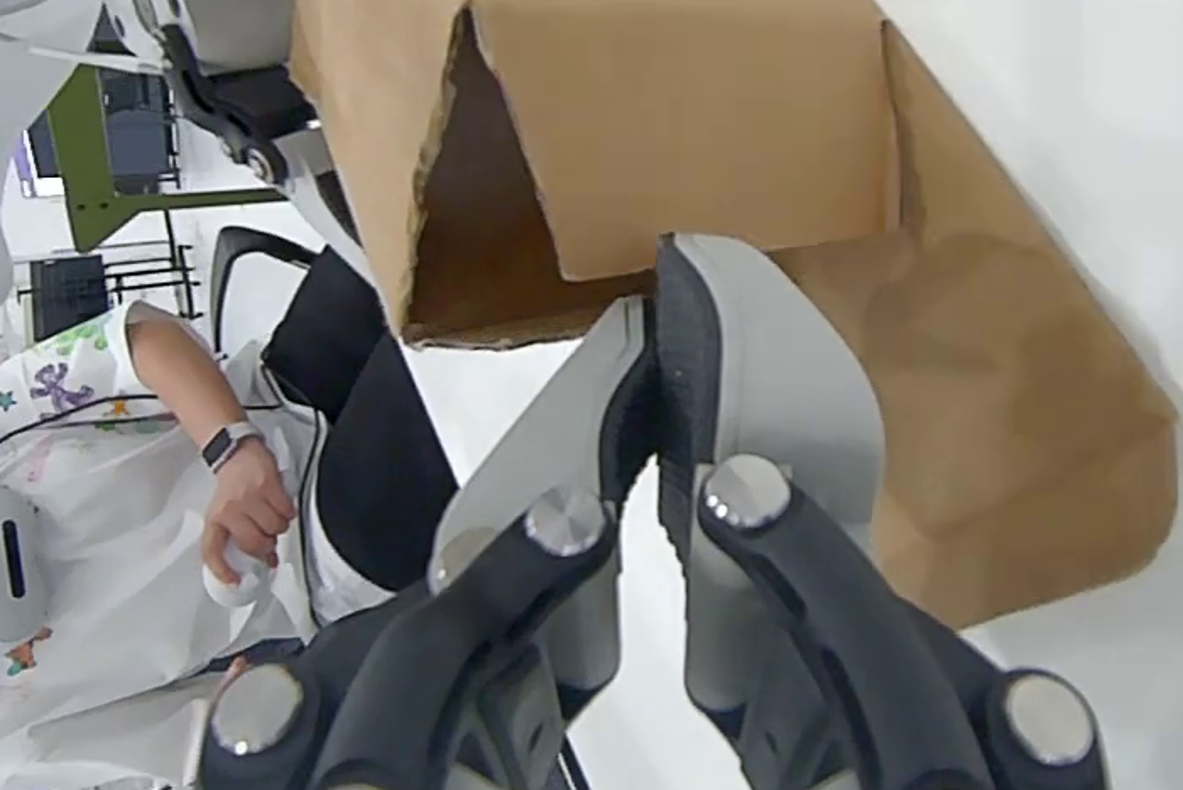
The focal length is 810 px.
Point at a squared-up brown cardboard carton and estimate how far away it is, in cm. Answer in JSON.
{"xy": [570, 26], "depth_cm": 11.6}
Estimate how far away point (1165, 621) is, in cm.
12.0
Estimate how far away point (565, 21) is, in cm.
11.6
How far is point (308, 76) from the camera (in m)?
0.176
